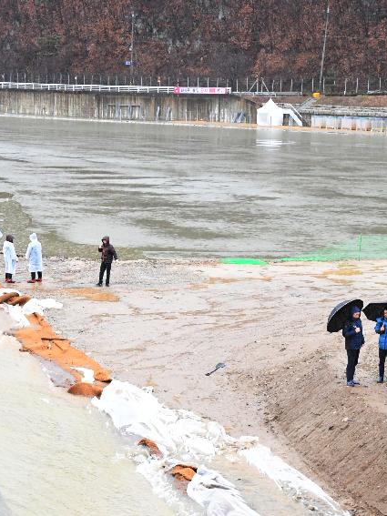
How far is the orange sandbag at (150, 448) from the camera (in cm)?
1425.8
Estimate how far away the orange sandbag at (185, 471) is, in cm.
1322.7
